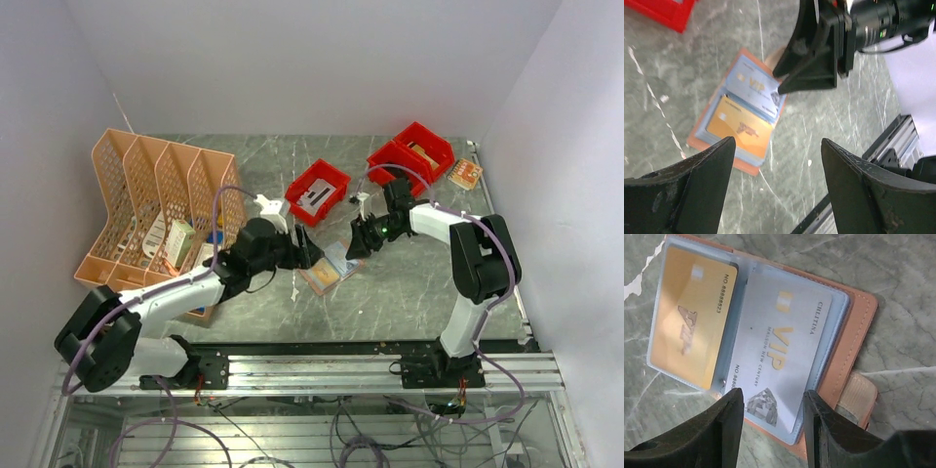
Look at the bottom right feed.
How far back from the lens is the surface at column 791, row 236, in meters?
Approx. 0.164 meters.

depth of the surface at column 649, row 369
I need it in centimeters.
Approx. 24.7 centimeters.

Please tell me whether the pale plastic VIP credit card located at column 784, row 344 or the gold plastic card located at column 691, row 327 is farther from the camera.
The gold plastic card.

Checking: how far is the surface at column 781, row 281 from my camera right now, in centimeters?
Approx. 15.7 centimeters.

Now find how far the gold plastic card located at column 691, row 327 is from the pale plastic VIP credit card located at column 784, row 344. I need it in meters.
Approx. 0.070 meters.

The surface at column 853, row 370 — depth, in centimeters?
Approx. 15.2 centimeters.

